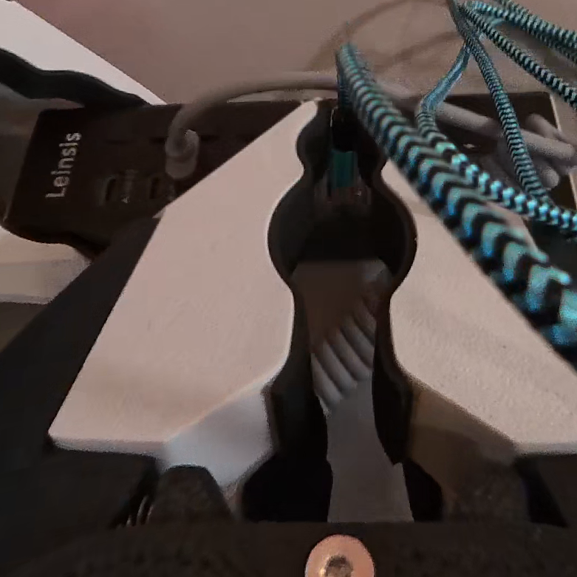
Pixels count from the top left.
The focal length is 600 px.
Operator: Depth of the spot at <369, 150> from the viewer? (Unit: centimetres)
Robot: 11.8 centimetres
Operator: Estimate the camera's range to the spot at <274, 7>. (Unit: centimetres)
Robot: 23.0 centimetres
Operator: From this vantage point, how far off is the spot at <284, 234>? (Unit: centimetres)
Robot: 9.8 centimetres
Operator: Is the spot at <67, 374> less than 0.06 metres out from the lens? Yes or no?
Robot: no
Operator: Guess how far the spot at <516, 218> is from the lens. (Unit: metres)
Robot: 0.087 metres
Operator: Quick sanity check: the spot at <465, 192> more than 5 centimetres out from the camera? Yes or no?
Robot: yes
